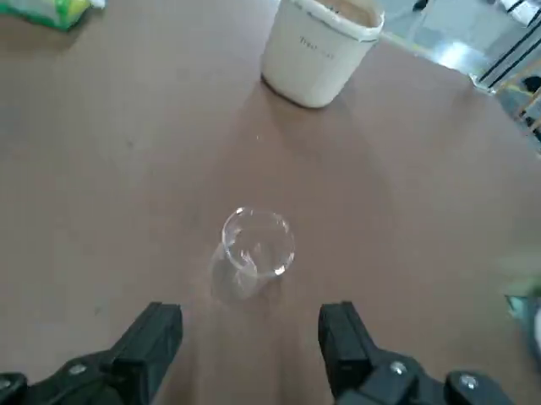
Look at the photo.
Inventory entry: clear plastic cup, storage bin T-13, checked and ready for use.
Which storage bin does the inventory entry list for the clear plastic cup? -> Bin T-13
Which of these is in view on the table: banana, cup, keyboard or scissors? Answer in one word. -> Cup
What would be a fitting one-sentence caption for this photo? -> A clear cup sits on a brown table in front of two black gripper fingers.
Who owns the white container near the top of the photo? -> Can't tell from the photo.
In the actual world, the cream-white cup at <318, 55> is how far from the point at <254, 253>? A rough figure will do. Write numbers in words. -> twenty-six centimetres
